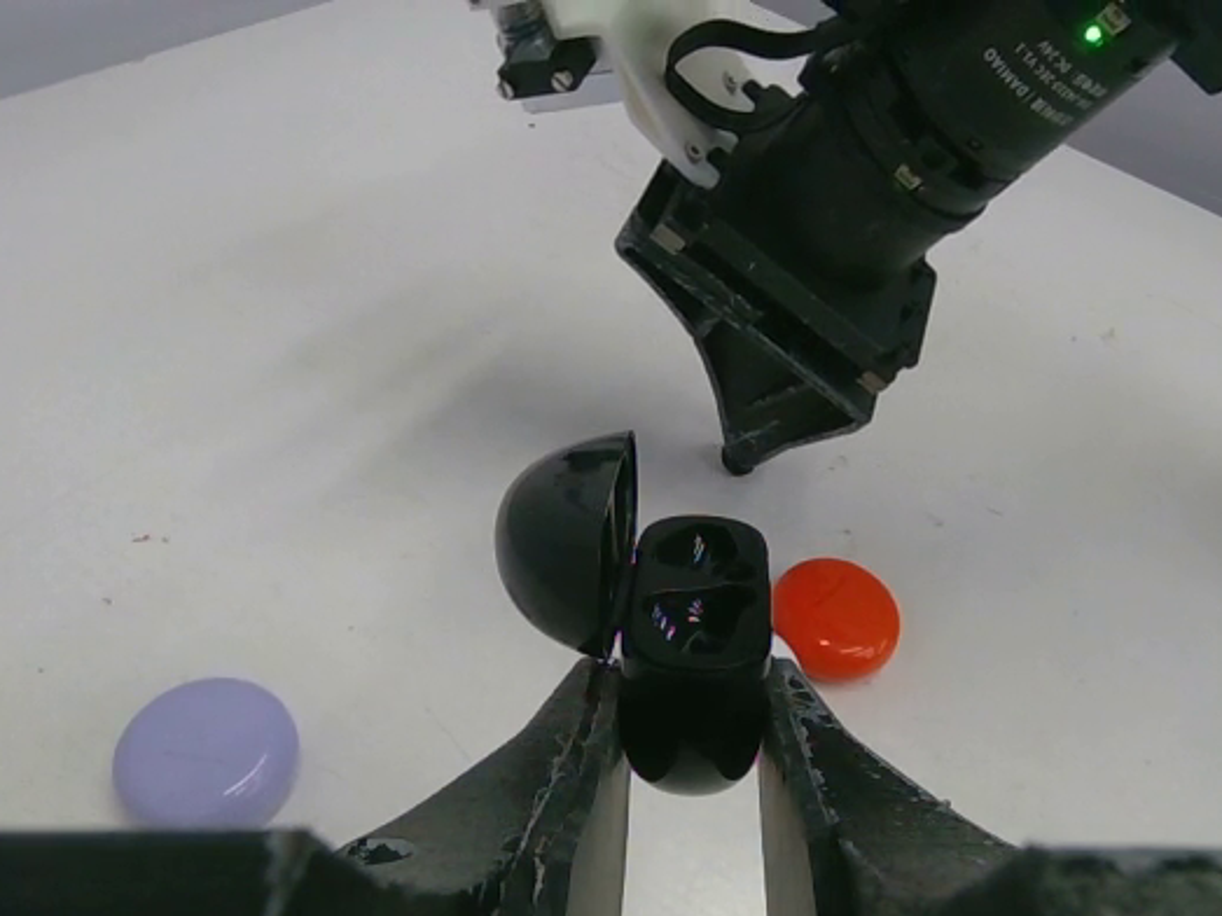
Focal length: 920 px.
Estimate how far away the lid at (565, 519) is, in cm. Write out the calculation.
Actual span ≈ 2.9 cm
Opposite edges: (557, 641), (570, 447)
Span in the image = √((570 - 557)² + (641 - 447)²) = 194 px
Depth = focal length · actual span / span in the image = 920 · 2.9 / 194 = 13.8 cm
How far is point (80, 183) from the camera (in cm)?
43.7
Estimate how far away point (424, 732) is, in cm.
29.6
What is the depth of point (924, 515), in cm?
39.5
